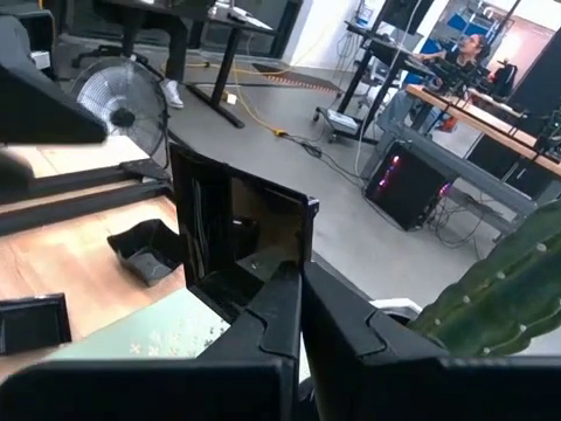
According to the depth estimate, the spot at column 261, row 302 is 7.8 cm from the camera.
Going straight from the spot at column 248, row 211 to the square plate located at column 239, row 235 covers 1.1 cm.
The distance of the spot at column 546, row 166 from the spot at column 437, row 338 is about 259.1 cm.
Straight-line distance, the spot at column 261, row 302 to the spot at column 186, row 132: 276.9 cm.
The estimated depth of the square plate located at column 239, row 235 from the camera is 13.2 cm.
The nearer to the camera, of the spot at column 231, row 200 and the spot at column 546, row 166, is the spot at column 231, row 200.
